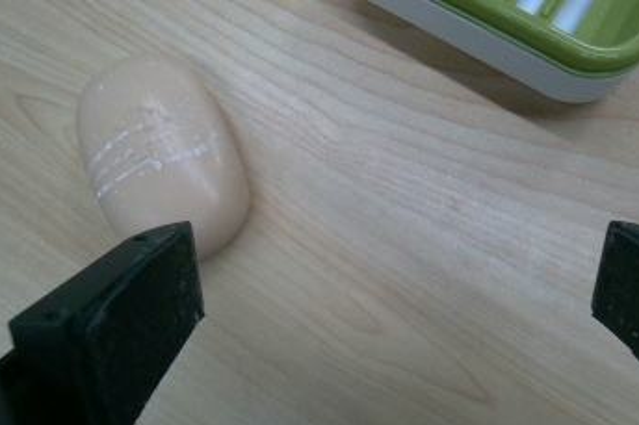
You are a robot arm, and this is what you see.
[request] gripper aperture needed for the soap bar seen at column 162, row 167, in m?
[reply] 0.056 m
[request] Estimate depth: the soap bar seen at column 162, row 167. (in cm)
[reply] 14.8 cm
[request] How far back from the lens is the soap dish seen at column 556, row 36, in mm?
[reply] 138 mm
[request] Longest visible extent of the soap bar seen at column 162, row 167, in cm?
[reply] 8.7 cm
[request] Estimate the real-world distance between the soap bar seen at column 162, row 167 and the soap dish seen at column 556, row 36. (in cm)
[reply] 14.7 cm
